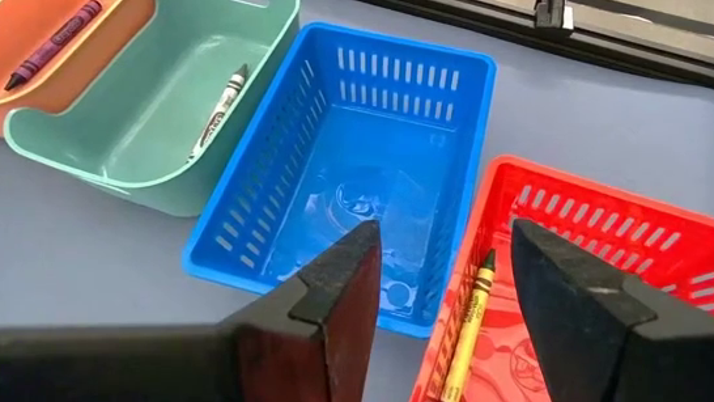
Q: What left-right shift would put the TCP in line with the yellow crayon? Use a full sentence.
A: The horizontal offset in the image from the tool tip to the yellow crayon is 0.020 meters right.
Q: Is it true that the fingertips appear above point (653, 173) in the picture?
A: No.
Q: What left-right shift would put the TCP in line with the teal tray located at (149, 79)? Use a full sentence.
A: The horizontal offset in the image from the tool tip to the teal tray is 0.178 meters left.
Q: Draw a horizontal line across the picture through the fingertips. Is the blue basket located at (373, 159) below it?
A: No.
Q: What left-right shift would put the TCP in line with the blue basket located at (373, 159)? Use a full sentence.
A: The horizontal offset in the image from the tool tip to the blue basket is 0.034 meters left.
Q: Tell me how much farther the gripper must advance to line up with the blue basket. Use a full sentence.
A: Looking down the gripper's axis, the fingertips are behind the blue basket by 0.154 meters.
